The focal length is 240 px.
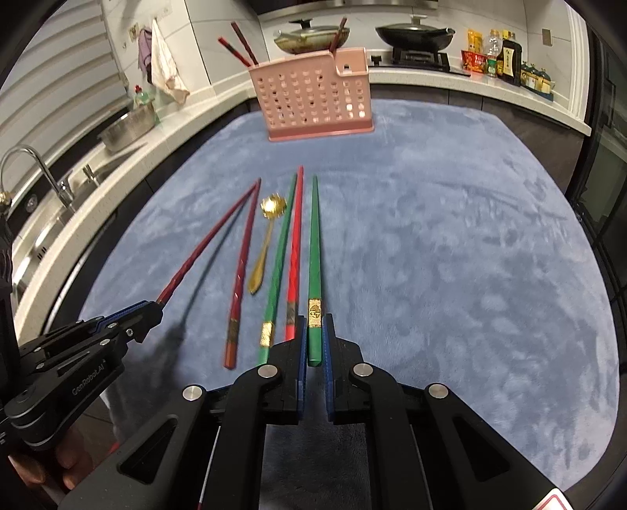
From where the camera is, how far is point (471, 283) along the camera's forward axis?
16.6 cm

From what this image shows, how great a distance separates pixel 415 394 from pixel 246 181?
0.321 meters

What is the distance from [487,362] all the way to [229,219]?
28.8 centimetres

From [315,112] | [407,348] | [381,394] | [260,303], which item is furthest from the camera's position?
[315,112]

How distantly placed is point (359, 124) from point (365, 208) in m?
0.203

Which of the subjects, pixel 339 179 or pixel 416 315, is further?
pixel 339 179

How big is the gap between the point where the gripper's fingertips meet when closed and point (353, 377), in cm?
6.1

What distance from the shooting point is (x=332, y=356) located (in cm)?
8.2

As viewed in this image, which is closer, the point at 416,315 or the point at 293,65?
the point at 416,315

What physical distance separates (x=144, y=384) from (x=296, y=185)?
0.897ft

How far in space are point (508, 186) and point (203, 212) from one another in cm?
40.1

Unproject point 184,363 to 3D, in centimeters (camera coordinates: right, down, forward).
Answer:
(-10.9, 8.3, 17.0)

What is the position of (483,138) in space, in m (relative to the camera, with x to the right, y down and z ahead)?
(0.295, -0.220, 0.307)

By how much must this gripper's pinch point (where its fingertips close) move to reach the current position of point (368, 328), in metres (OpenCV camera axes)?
(0.037, 0.009, 0.035)

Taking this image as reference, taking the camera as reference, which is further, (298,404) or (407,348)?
(407,348)

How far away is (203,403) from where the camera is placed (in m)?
0.055

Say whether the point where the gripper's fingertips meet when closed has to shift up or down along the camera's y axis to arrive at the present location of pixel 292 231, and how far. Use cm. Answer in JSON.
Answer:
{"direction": "up", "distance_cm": 6.9}

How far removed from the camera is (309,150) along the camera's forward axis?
338 mm

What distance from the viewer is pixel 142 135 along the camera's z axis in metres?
0.623

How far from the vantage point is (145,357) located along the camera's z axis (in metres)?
0.178

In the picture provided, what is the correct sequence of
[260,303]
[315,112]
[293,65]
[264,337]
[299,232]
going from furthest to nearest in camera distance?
[315,112] > [293,65] > [299,232] > [260,303] > [264,337]

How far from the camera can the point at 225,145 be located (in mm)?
435

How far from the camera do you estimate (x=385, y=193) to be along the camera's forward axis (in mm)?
247

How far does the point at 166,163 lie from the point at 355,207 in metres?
0.479

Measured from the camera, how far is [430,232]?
20.5 centimetres

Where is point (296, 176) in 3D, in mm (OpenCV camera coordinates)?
(-23, -112, 296)

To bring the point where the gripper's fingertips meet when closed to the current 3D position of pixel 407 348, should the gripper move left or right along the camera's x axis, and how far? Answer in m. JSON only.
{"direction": "right", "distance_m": 0.061}
